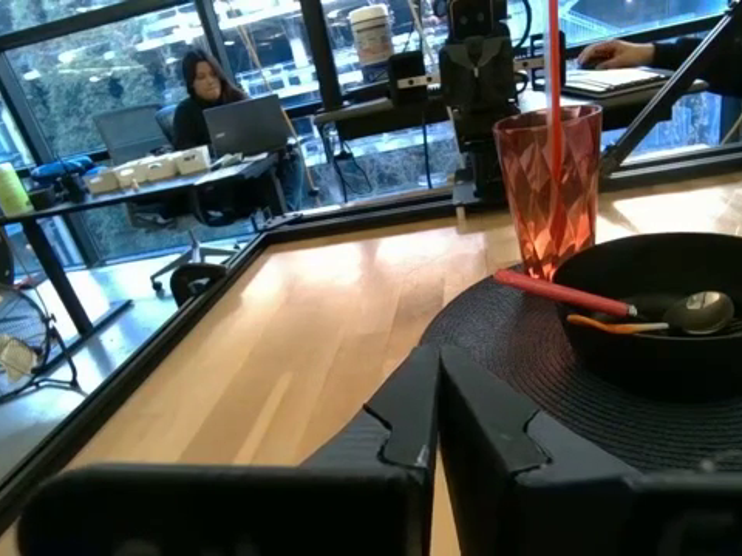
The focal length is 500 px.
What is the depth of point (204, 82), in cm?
252.4
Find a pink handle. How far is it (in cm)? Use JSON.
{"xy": [534, 286], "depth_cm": 34.8}
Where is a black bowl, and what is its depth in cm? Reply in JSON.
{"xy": [648, 271], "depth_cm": 41.7}
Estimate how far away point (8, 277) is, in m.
2.70
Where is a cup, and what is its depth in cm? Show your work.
Pixel: (551, 203)
Endpoints: (509, 202), (597, 184)
Span in the image = sqrt((597 - 509)^2 + (202 - 184)^2) = 90 px
Real span: about 7.6 cm
Distance = focal length * real span / span in the image = 500 * 7.6 / 90 = 42.2 cm
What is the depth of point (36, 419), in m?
2.19
